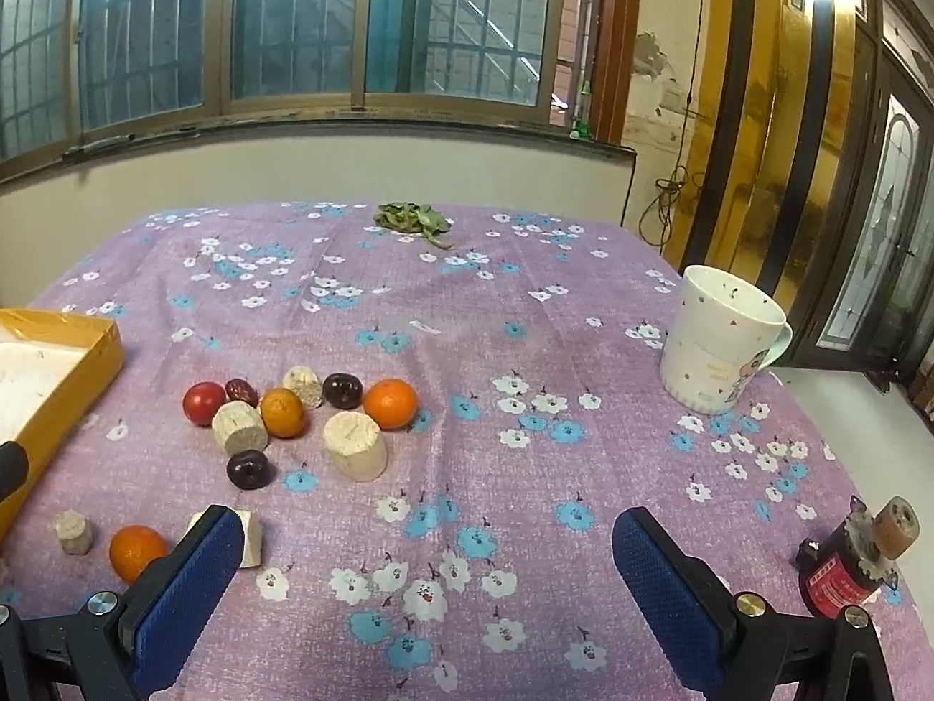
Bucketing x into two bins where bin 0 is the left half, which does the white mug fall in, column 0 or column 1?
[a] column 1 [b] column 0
a
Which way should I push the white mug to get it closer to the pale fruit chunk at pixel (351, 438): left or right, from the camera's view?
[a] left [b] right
a
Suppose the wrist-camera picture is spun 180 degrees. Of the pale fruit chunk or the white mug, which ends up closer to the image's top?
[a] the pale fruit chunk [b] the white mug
a
